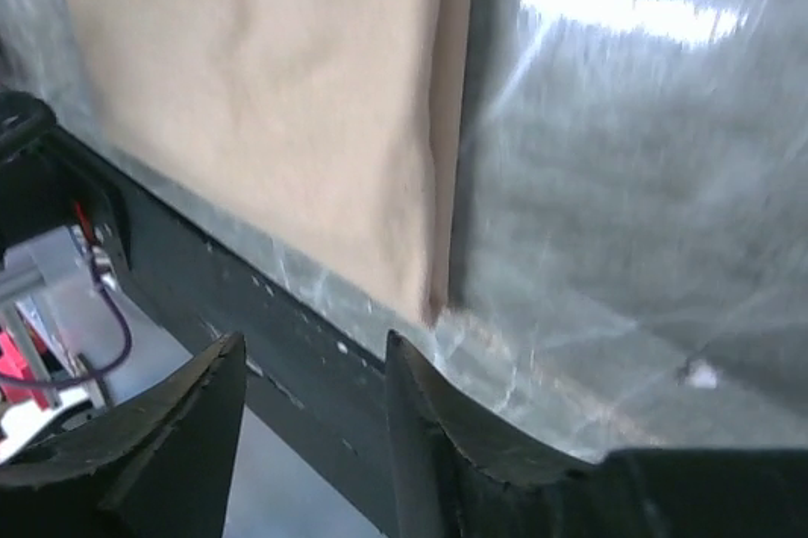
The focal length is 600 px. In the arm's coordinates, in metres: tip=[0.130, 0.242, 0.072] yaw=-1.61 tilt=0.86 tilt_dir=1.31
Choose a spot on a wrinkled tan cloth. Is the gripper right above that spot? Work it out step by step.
Wrinkled tan cloth: at (273, 53)
Where the gripper would land: (471, 245)
Offset right in the image: about -0.079 m
Offset up in the image: about 0.039 m
Image right, in the arm's axes = (cos(yaw), sin(yaw)) = (cos(-1.61), sin(-1.61)) = (-0.039, -0.999)
Image up, in the arm's axes = (-sin(yaw), cos(yaw)) = (0.999, -0.039)
Move = offset right * image right + offset up * image up = -0.079 * (-0.039, -0.999) + 0.039 * (0.999, -0.039) = (0.042, 0.077) m
Goal = tip + move = (0.130, 0.242) + (0.042, 0.077) = (0.172, 0.319) m
Distance to move = sqrt(0.042^2 + 0.077^2) = 0.088 m
Lined up (within 0.02 m)? 0.088 >= 0.02, so no
